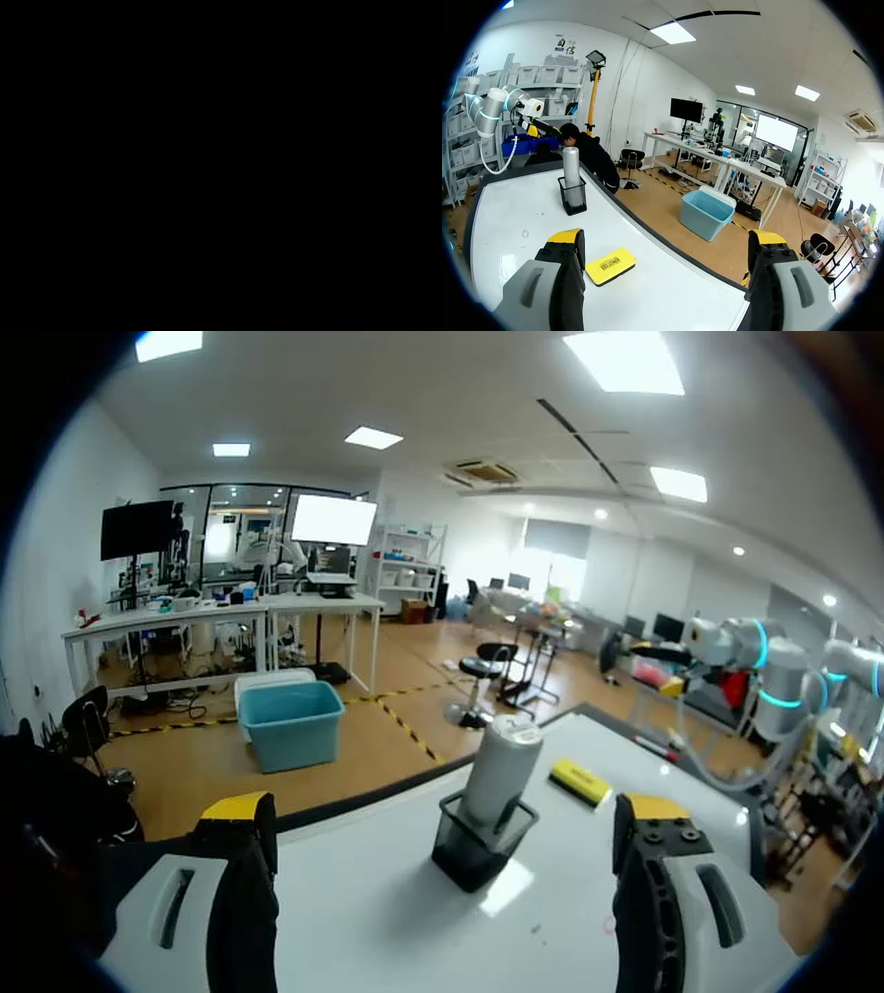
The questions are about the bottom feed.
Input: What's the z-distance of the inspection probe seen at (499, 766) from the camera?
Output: about 22 centimetres
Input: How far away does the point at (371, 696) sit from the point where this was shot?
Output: about 221 centimetres
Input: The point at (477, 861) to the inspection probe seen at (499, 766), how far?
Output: about 11 centimetres
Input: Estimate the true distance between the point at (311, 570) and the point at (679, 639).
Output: about 462 centimetres
